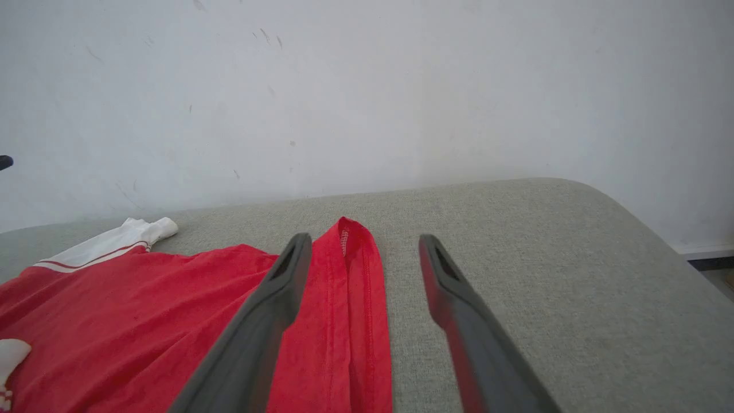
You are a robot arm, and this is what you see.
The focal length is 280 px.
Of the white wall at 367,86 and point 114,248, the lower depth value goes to point 114,248.
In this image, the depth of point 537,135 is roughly 458 mm.
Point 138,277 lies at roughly 288 mm from the camera.
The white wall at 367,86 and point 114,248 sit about 395 mm from each other.
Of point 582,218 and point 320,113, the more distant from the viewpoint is point 320,113.
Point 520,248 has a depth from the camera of 274 mm.
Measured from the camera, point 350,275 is 260 mm away.
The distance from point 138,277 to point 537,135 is 575 mm.
